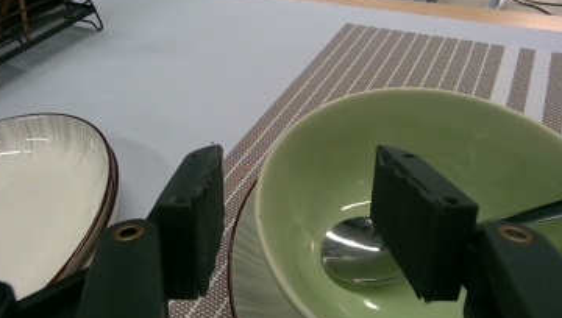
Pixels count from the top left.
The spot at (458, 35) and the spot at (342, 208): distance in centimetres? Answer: 24.7 centimetres
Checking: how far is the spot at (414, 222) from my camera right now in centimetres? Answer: 8.0 centimetres
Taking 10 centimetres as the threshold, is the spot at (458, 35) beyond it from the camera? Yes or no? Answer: Yes
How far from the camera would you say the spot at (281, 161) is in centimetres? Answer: 14.7 centimetres
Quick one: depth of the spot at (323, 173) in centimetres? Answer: 17.2 centimetres
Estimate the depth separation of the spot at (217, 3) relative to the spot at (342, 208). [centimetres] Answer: 26.5 centimetres
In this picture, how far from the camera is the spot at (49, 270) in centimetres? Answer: 18.3 centimetres
